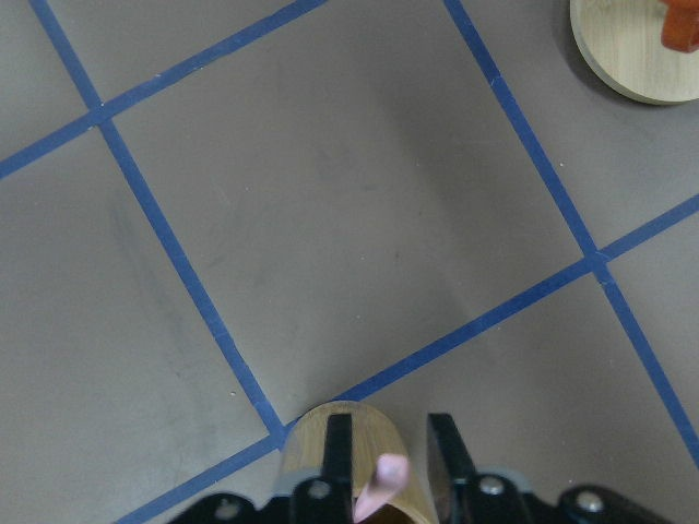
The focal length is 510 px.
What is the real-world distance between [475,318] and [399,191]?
0.097 m

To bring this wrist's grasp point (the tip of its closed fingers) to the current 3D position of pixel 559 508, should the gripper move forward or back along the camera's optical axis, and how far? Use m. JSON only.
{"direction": "back", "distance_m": 0.054}

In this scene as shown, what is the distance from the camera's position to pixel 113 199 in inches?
12.84

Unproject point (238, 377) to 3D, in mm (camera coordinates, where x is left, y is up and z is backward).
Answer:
(73, -74, -329)

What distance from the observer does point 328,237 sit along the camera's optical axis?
0.330 metres

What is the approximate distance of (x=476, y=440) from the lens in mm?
333

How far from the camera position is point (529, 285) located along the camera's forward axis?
334 millimetres

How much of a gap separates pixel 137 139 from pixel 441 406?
0.263m

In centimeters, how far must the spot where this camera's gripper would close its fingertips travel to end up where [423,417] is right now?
18.1

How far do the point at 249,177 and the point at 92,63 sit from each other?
12.5cm

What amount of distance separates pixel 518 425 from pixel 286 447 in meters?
0.151

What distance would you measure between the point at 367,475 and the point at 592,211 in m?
0.234

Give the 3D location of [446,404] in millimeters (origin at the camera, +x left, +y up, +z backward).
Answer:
(-62, -93, -333)

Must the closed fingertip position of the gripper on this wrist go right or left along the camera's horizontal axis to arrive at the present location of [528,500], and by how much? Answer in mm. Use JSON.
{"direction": "right", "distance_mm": 29}

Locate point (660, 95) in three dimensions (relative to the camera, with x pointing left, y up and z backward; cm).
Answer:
(-19.9, 10.8, -32.7)

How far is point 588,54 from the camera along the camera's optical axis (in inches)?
12.90

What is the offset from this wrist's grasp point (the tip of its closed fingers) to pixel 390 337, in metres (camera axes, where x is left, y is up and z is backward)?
(-0.013, 0.008, -0.171)

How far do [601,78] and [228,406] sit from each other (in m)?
0.324

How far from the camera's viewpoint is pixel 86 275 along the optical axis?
32.6 cm

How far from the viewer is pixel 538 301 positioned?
13.17 inches

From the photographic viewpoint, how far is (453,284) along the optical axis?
0.333m

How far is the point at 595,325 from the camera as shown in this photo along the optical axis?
1.102 feet
